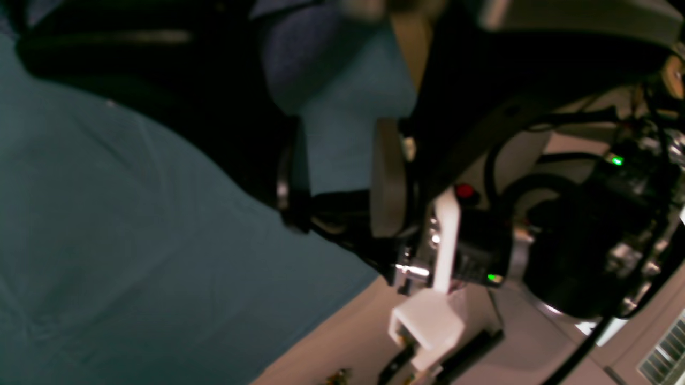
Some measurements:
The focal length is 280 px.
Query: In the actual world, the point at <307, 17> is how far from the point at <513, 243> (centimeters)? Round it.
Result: Roughly 23 centimetres
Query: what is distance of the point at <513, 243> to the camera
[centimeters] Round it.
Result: Roughly 20 centimetres
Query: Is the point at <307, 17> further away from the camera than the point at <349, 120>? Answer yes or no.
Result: No
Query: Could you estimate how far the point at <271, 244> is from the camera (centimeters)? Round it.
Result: Roughly 34 centimetres
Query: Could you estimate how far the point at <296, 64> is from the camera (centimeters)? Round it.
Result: Roughly 24 centimetres
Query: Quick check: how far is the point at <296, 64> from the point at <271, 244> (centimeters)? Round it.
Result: Roughly 20 centimetres
